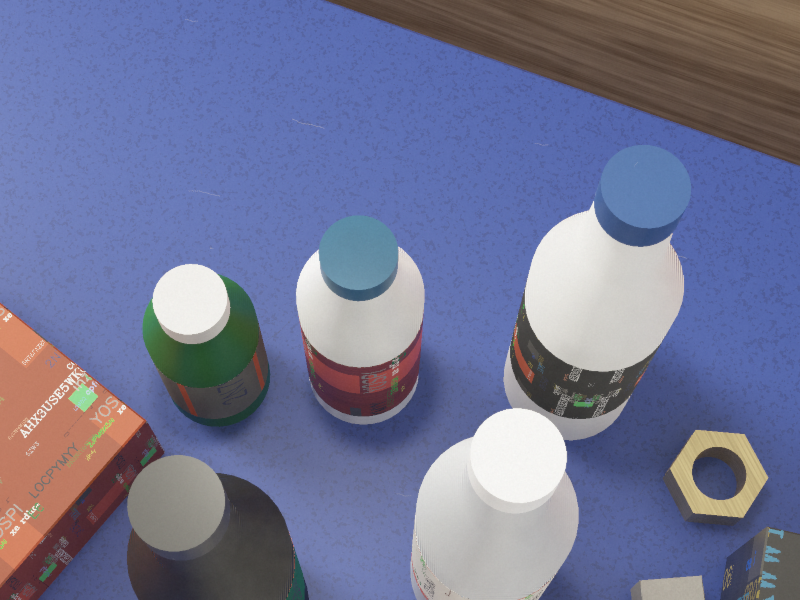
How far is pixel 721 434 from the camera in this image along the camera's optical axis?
0.693 metres

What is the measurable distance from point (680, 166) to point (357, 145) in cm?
28.1

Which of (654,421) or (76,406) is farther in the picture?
(654,421)

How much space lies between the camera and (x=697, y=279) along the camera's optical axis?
73.9 centimetres

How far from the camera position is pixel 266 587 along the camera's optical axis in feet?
1.775

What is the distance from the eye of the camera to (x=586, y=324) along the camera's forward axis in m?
0.570

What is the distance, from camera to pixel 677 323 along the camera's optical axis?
2.399ft

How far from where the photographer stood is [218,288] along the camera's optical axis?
24.21 inches

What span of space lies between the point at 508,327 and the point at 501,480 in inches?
10.37

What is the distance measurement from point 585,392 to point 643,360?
0.118 ft

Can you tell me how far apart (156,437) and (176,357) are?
2.55 inches

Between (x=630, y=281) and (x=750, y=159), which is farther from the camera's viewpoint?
(x=750, y=159)

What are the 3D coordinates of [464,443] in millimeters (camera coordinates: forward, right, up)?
(562, 24, -53)

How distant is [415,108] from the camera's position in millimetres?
767

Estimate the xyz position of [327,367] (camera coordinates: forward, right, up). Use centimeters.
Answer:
(63.8, -3.0, -2.8)

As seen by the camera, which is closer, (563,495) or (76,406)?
(563,495)

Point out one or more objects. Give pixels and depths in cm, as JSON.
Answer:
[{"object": "bottle", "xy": [495, 513], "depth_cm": 49.3}]

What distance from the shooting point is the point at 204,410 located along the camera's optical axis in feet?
2.246
